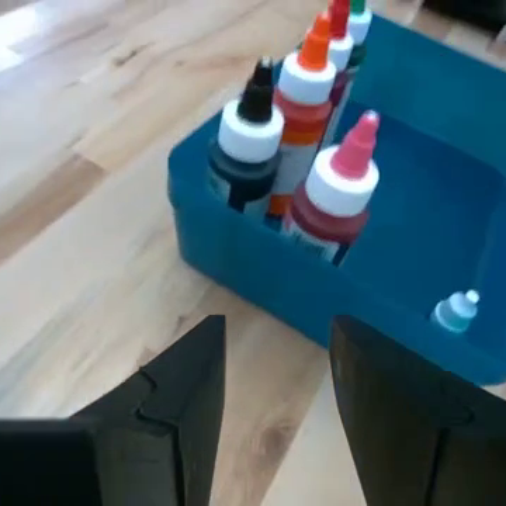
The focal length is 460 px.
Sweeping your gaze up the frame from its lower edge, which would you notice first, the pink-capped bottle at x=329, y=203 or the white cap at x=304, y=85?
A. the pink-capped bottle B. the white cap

A.

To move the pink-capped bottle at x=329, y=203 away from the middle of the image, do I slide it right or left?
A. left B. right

B.

